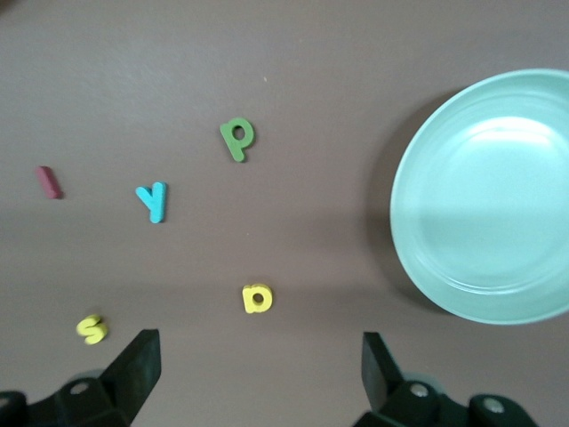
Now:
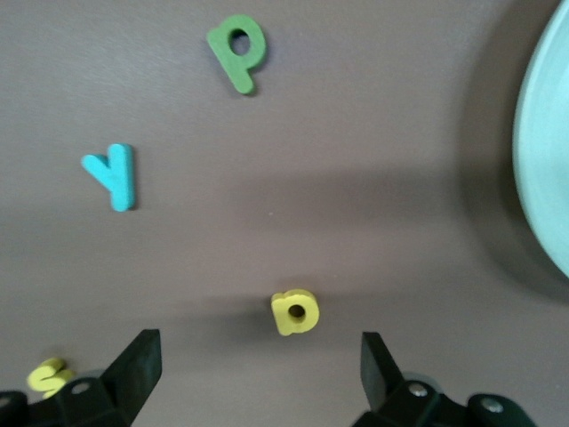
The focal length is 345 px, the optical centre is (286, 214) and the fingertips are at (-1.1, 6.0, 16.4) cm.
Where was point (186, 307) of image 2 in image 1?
[187, 288]
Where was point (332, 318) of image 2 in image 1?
[280, 304]
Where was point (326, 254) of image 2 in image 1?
[280, 263]
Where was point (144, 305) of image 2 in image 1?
[160, 284]
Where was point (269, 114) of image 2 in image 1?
[252, 174]
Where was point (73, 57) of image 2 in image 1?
[137, 128]
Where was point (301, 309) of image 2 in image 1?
[260, 297]
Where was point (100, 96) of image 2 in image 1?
[151, 152]
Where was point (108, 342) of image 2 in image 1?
[133, 307]
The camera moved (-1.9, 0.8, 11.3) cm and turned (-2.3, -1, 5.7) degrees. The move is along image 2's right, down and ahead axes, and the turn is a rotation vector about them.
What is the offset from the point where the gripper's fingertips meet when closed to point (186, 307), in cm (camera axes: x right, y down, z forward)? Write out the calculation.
Same point in image 1: (187, 288)
Lens distortion: small
Corrected for the turn = (187, 288) rotated by (2.3, 1, -5.7) degrees = (201, 282)
Shift in y = 282 - 307 = -25 px
Pixels from centre = 282 - 214 = 68 px
Depth = (focal length * move down - pixels from centre * move ahead) / shift = (345 * 0.8 - 68 * 11.3) / (-25) = (276 - 768.4) / (-25) = -492.4 / (-25) = 19.7 cm
Right of the camera = (x - centre x) * depth / focal length = (186 - 286) * 19.7 / 345 = -5.7 cm
Down from the camera = (y - centre y) * depth / focal length = (307 - 214) * 19.7 / 345 = 5.3 cm
From the fingertips = (right, down, depth) - fingertips = (-5.7, 5.3, 19.7) - (-1.1, 6.0, 16.4) = (-4.6, -0.7, 3.3) cm
If I closed now, would that point be between the fingertips? no
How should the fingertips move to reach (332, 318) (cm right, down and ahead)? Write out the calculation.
Same point in image 1: (280, 304)
Lens distortion: small
Corrected for the turn = (280, 304) rotated by (2.3, 1, -5.7) degrees = (294, 289)
Shift in x = 294 - 332 = -38 px
Pixels from centre = 294 - 286 = 8 px
Depth = (focal length * move right - pixels from centre * move ahead) / shift = (345 * (-1.9) - 8 * 11.3) / (-38) = (-655.5 - 90.4) / (-38) = -745.9 / (-38) = 19.6 cm
Right of the camera = (x - centre x) * depth / focal length = (332 - 286) * 19.6 / 345 = 2.6 cm
Down from the camera = (y - centre y) * depth / focal length = (318 - 214) * 19.6 / 345 = 5.9 cm
From the fingertips = (right, down, depth) - fingertips = (2.6, 5.9, 19.6) - (-1.1, 6.0, 16.4) = (3.7, -0.1, 3.2) cm
If I closed now, would that point be between the fingertips? no
